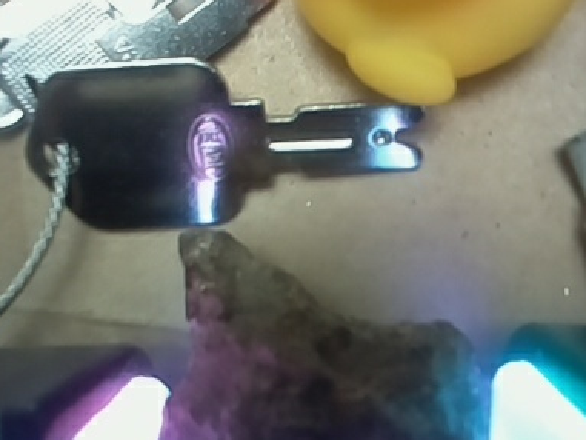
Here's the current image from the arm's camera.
Query: Find the distance between the black-headed key at pixel (133, 145) and the camera.
Result: 64 mm.
Query: i need the depth for point (545, 243)
Result: 65 mm.
Query: Give me the range from the camera to point (454, 280).
Result: 67 mm.
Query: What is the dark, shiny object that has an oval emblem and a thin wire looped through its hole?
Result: It is a key.
Query: Can you tell how far point (43, 45) is from the camera?
Result: 67 mm.
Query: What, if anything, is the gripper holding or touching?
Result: The gripper does not appear to be gripping anything, although a rough, rock-like object lies between its fingers.
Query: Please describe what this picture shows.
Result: The picture shows a close view of a tan surface holding a dark metal key on a wire loop, a rough rock-like object, part of a smooth yellow object and some partly visible metal items, with brightly lit gripper fingers at the lower corners.
